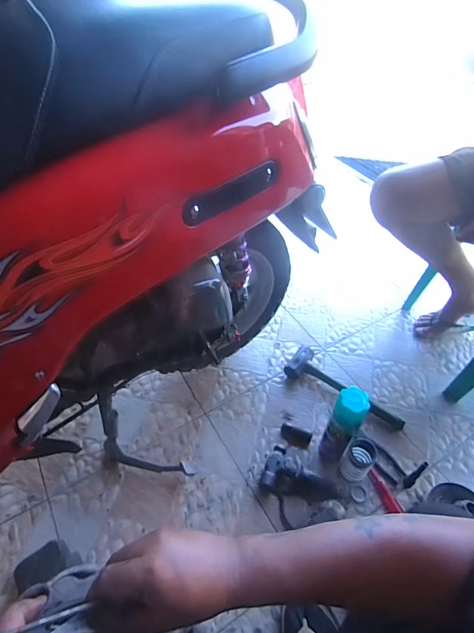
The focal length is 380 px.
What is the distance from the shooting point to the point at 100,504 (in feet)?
2.754

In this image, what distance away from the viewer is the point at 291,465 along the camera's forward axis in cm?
89.1

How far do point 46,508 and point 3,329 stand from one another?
0.594m

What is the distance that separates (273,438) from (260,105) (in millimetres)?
732

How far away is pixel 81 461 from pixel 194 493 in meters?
0.284

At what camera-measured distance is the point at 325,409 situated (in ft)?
3.287

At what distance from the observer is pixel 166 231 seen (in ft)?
1.599

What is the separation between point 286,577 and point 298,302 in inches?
39.88

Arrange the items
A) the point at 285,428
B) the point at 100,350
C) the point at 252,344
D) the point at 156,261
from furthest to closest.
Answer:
1. the point at 252,344
2. the point at 285,428
3. the point at 100,350
4. the point at 156,261

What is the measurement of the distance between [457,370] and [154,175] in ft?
3.421

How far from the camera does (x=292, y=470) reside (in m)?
0.867

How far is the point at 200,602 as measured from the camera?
1.025ft

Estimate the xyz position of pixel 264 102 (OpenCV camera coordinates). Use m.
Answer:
(0.041, -0.317, 0.562)

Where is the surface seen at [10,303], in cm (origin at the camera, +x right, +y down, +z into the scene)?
(-25.0, -1.4, 42.0)

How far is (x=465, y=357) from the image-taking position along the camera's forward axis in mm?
1157

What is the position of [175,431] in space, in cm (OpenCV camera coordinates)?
(-15.5, 29.2, 96.4)

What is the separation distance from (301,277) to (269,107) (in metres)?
0.794

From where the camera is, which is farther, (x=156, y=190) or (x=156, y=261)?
(x=156, y=261)

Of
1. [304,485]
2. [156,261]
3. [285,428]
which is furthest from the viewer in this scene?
[285,428]

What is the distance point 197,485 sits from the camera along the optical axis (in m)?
0.872

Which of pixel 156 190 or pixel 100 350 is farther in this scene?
pixel 100 350

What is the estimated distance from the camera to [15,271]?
40.4 cm
